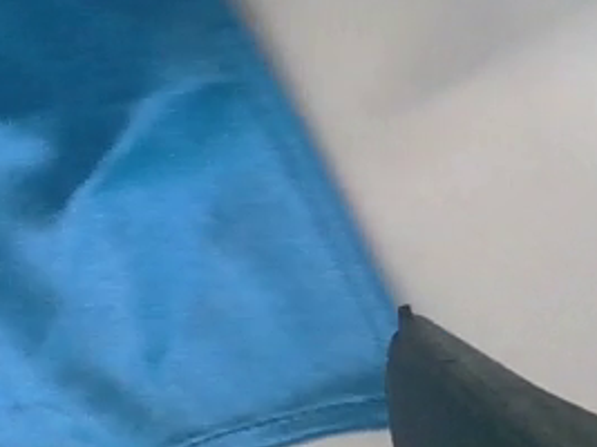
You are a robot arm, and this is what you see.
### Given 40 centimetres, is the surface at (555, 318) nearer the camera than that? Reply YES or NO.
YES.

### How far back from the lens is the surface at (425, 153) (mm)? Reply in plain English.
Looking through the camera, the surface at (425, 153) is about 183 millimetres away.

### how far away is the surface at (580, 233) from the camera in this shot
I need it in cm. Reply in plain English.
From the lens, the surface at (580, 233) is about 18.7 centimetres away.

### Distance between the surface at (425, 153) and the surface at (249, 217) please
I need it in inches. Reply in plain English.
The vector from the surface at (425, 153) to the surface at (249, 217) has a length of 1.5 inches.

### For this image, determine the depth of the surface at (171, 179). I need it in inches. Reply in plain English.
The surface at (171, 179) sits 7.6 inches from the camera.

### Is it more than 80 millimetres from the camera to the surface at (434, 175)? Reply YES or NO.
YES.

